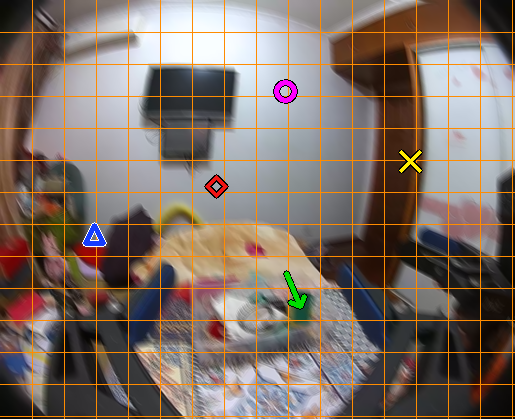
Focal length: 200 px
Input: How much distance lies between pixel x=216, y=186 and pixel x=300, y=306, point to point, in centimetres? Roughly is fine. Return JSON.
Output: {"answer_cm": 145}
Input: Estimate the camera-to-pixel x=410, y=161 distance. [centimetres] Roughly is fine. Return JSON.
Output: {"answer_cm": 159}
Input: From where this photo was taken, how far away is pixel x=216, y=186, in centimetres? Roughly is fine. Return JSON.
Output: {"answer_cm": 165}
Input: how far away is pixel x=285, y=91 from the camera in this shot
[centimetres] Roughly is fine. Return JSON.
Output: {"answer_cm": 161}
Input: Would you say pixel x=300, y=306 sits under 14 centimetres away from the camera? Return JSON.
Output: {"answer": false}
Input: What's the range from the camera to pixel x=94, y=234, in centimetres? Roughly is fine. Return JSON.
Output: {"answer_cm": 133}
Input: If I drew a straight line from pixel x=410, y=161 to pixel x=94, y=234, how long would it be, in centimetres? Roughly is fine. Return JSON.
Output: {"answer_cm": 317}
